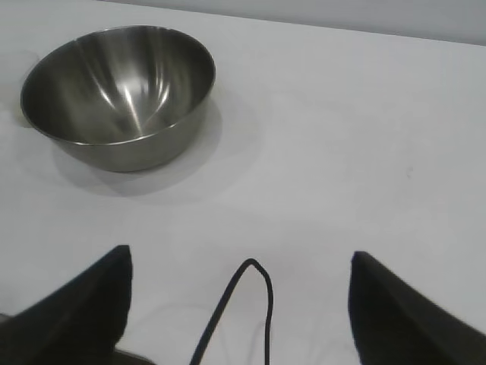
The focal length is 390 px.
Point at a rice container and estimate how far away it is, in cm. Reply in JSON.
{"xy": [117, 91], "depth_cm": 52.3}
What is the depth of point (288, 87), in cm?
57.4
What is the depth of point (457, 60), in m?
0.618
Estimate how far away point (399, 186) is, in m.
0.450
